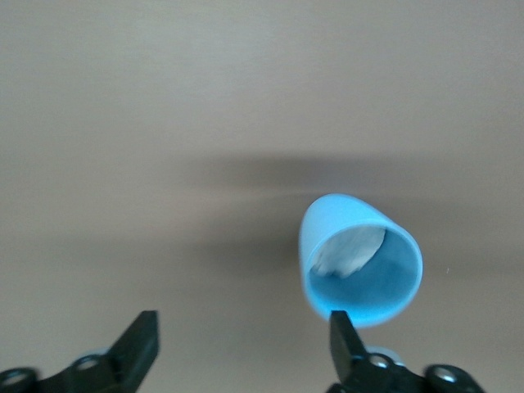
How much left-right adjustment before the fingers are lined up with the cup? Reply in plain English.
Answer:
Measured left/right from the fingertips, the cup sits 10.3 cm to the right.
how far in front of the tool tip is the cup, along the approach
Reply in plain English.
Answer:
The approach depth from the fingertips to the cup is about 8.6 cm.
